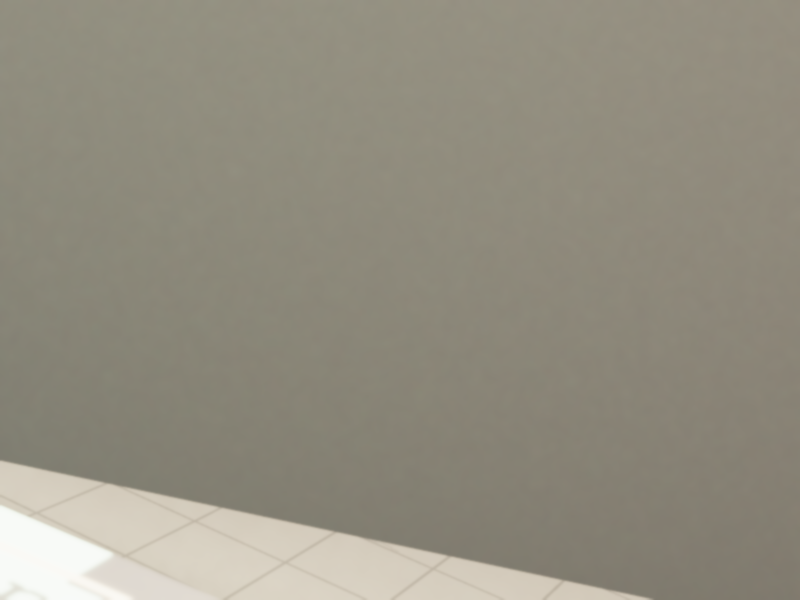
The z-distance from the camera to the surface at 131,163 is 32.7 centimetres.
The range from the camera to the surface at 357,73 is 31.9 centimetres.
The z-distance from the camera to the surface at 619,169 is 32.2 centimetres.
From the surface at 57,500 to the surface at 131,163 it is 8.5 centimetres.
